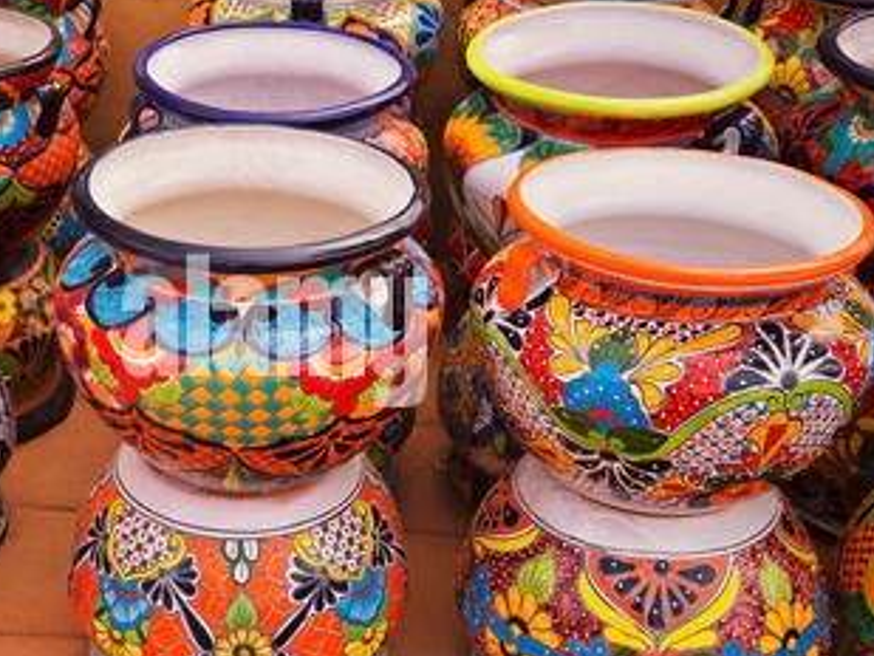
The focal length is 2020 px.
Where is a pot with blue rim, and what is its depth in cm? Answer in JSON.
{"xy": [247, 301], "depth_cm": 182.1}
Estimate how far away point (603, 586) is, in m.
1.974
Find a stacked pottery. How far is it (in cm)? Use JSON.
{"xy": [244, 425], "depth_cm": 185.1}
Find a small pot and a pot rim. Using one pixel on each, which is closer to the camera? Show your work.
Small pot: pixel (239, 606), depth ≈ 199.5 cm
Pot rim: pixel (694, 272), depth ≈ 178.3 cm
Depths: 178.3 < 199.5
Answer: pot rim
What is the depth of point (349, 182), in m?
2.013
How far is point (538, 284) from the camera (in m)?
1.907
